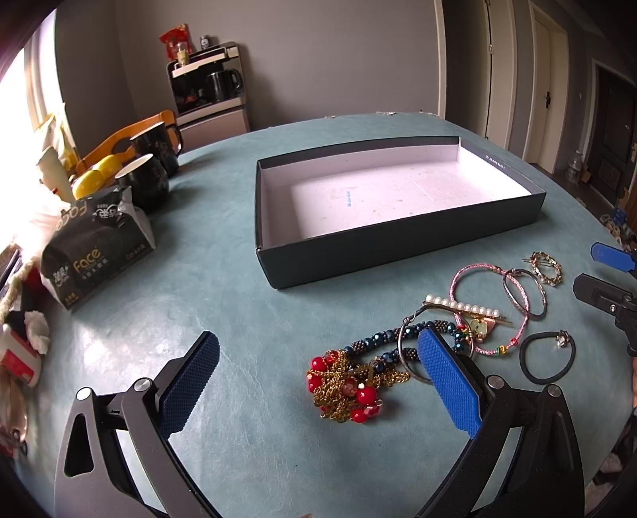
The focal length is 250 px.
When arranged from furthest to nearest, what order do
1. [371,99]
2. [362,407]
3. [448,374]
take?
[371,99]
[362,407]
[448,374]

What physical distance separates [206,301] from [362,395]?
137mm

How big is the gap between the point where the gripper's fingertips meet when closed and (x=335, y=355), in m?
0.018

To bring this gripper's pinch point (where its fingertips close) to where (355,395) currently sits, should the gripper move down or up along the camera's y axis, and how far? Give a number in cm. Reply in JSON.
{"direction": "down", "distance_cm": 3.1}

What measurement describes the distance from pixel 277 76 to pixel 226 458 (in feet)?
5.060

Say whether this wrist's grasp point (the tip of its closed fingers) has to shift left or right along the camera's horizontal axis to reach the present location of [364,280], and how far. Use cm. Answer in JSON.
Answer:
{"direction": "right", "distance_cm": 3.4}

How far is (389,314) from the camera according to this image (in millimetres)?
154

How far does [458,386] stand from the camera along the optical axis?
0.222 ft

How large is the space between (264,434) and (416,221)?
0.164 meters

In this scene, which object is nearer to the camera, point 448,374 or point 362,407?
point 448,374

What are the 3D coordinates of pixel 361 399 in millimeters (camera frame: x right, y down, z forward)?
(21, 66, 105)

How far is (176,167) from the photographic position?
42.6cm

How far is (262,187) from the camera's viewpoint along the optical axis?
252mm

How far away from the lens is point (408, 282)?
6.72 inches

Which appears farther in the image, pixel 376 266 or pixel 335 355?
pixel 376 266

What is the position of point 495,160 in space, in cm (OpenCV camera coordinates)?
(22.7, -13.3, 23.5)

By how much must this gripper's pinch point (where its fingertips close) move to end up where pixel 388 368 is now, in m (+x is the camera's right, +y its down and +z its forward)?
(0.039, 0.024, -0.006)

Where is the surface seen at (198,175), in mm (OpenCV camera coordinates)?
(-218, -160, 386)

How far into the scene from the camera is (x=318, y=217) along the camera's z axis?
234 mm

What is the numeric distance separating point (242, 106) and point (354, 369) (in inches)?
45.40

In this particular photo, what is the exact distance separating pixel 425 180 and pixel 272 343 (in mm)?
252

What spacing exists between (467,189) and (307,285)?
0.228m

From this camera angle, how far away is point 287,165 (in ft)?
0.913

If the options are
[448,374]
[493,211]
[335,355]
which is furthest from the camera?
[493,211]

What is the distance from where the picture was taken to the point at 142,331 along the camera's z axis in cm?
16.2

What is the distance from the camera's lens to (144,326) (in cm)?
16.5
